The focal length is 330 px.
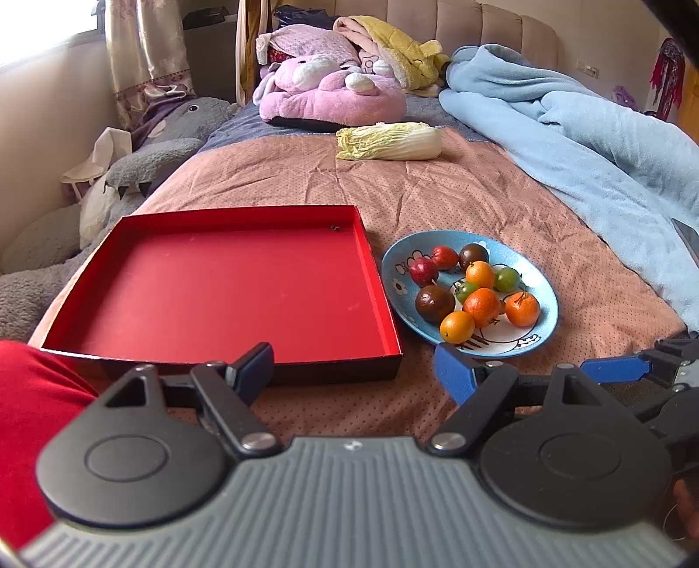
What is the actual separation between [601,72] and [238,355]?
10.005 feet

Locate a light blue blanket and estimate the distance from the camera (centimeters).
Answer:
(590, 131), 51.0 centimeters

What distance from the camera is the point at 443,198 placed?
49.8cm

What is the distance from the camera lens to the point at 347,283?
1.132ft

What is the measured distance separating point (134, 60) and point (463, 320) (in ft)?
5.617

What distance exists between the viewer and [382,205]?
479 mm

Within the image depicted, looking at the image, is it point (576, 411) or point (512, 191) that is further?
point (512, 191)

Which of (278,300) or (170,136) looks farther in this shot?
(170,136)

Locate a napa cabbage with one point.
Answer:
(389,141)

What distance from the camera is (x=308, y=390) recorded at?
0.243 m

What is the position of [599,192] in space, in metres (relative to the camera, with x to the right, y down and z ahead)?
(0.443, -0.139, 0.454)

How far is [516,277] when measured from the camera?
0.342 metres

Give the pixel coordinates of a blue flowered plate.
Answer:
[542, 280]

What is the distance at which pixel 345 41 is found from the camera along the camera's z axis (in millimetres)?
1182

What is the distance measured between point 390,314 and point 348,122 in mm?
533

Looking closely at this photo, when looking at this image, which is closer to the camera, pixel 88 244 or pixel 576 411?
pixel 576 411

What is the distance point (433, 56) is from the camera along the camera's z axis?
1129 mm

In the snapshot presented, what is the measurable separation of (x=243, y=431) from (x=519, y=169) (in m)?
0.712

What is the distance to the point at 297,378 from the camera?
0.764ft

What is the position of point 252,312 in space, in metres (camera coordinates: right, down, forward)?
(-0.100, 0.042, 0.304)

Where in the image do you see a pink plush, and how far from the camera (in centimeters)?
(332, 94), 65.7 centimeters

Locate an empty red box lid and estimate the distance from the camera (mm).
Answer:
[236,289], 327 mm
